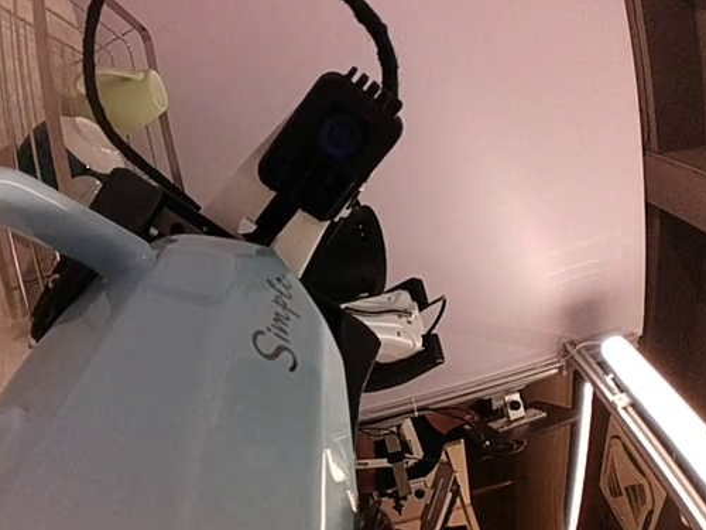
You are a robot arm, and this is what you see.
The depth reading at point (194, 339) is 8.8 centimeters.
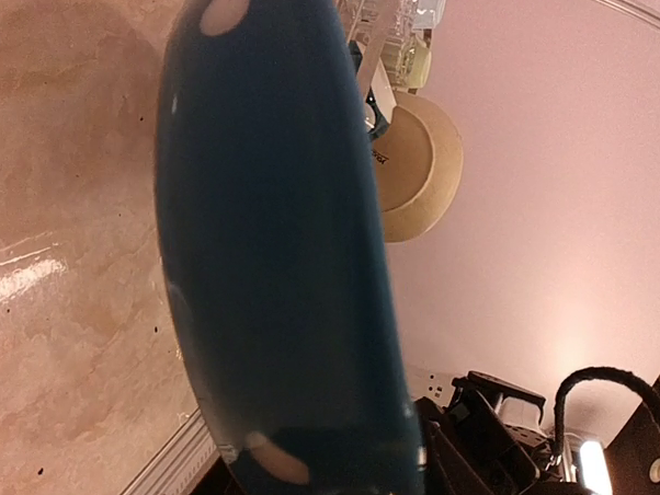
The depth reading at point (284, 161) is 6.2 centimeters.
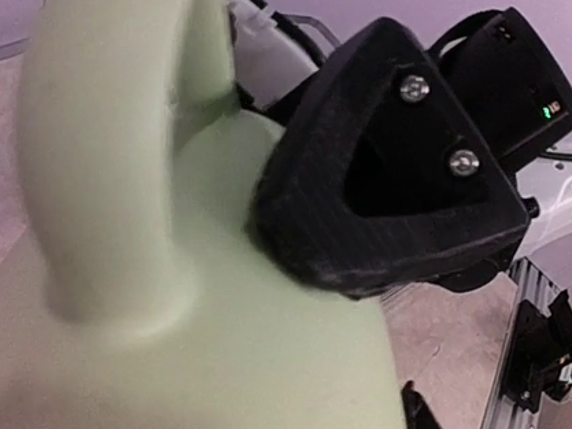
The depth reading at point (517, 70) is 17.8 centimeters.
